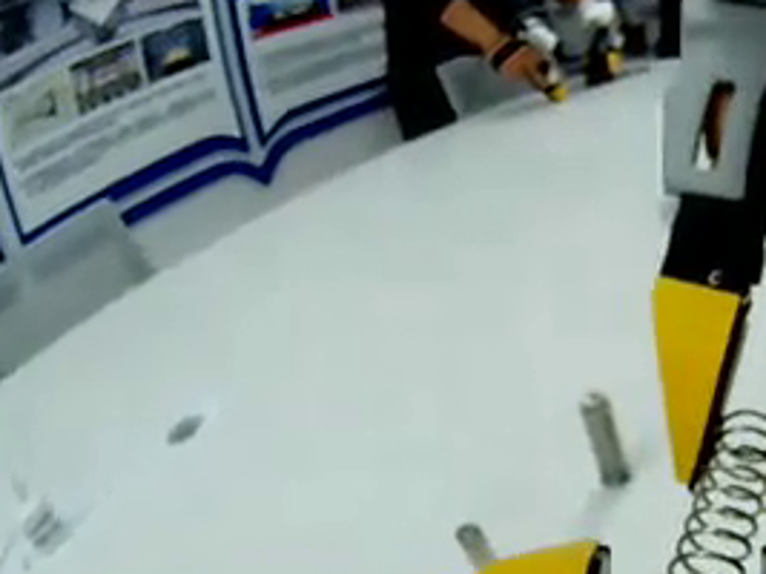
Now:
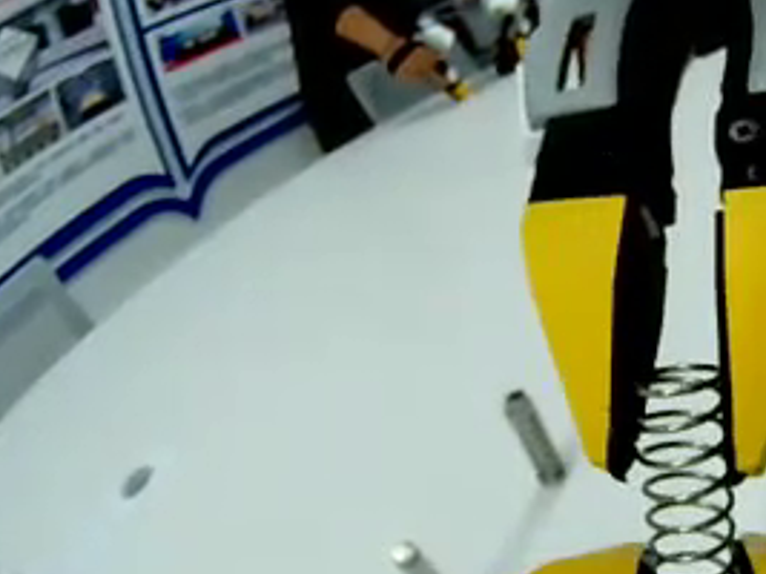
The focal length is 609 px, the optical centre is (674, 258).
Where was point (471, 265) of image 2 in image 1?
[551, 269]
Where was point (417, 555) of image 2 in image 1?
[479, 537]
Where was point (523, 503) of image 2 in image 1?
[584, 500]
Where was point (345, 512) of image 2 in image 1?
[403, 489]
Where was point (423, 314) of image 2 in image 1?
[499, 309]
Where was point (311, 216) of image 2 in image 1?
[390, 200]
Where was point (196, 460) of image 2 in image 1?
[252, 419]
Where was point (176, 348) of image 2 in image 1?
[241, 308]
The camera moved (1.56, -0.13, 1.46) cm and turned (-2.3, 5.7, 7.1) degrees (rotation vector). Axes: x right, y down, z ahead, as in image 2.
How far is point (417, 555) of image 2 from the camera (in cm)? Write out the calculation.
Match in image 1: (479, 537)
Lens distortion: too large to triangulate
Estimated depth ≈ 20.5 cm
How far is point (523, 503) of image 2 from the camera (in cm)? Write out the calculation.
Match in image 1: (584, 500)
Lens distortion: too large to triangulate
Estimated depth ≈ 29.2 cm
